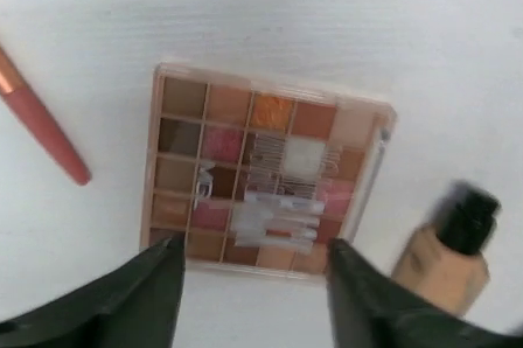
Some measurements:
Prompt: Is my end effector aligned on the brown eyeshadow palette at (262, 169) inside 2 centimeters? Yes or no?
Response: No

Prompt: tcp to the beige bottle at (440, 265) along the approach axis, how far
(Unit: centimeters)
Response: Around 3.3 centimeters

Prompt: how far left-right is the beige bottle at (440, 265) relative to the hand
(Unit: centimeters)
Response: 8.8 centimeters right

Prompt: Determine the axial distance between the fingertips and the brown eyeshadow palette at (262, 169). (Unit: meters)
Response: Around 0.063 meters

